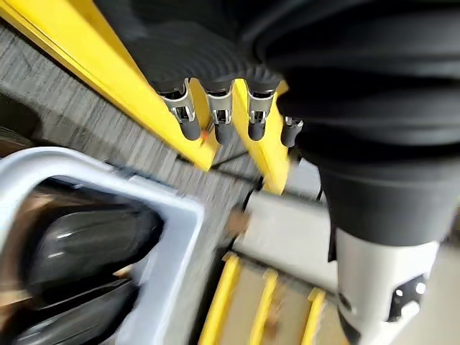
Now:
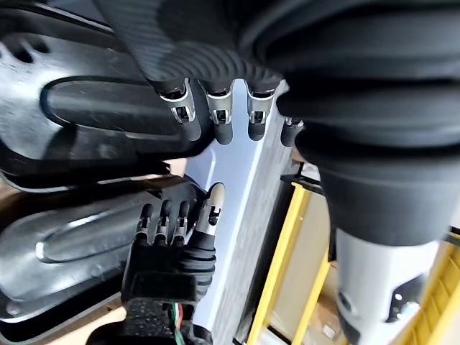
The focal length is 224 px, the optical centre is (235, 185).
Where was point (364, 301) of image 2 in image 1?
on the gripper
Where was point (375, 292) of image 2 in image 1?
on the gripper
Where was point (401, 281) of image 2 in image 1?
on the gripper
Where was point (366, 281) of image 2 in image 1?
on the gripper
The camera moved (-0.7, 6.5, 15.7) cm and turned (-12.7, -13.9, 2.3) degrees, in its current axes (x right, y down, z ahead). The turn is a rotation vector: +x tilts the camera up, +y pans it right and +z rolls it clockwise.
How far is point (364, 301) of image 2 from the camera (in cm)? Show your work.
In image 1: it moves with the camera, so can't triangulate
Depth by eye ~ 6.9 cm
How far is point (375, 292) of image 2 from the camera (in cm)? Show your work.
In image 1: it moves with the camera, so can't triangulate
Depth by eye ~ 6.6 cm
